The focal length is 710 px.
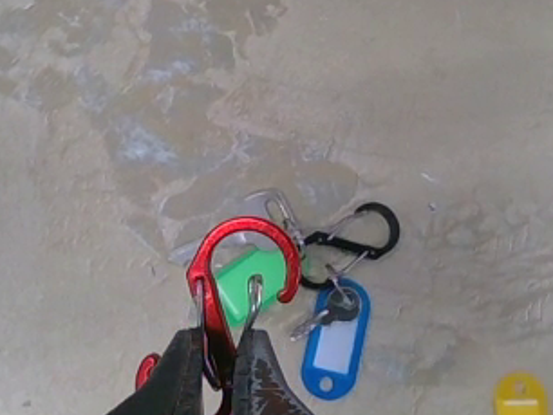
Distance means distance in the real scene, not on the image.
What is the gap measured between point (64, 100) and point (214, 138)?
63 millimetres

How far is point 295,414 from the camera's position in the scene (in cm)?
9.5

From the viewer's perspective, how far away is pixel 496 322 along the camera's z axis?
29.9cm

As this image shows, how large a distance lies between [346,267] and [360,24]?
109 millimetres

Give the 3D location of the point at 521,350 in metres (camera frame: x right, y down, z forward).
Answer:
(0.104, 0.061, 0.298)

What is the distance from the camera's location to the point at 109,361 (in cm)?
26.8

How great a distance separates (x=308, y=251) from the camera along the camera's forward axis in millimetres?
288

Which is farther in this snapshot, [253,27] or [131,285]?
[253,27]

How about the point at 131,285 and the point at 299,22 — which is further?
the point at 299,22

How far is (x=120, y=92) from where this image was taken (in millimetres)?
290

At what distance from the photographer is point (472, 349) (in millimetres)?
294

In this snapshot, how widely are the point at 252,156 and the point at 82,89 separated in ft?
0.245

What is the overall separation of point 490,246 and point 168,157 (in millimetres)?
142

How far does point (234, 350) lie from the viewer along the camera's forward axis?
135 mm

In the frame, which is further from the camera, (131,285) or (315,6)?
(315,6)

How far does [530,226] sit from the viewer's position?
1.017 ft

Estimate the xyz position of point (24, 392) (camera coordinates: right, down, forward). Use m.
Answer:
(-0.095, 0.070, 0.260)

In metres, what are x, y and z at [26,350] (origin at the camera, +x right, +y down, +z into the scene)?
(-0.095, 0.055, 0.263)

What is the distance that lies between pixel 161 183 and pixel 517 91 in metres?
0.166

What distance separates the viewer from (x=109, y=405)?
0.265m

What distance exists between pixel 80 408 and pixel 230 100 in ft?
0.452
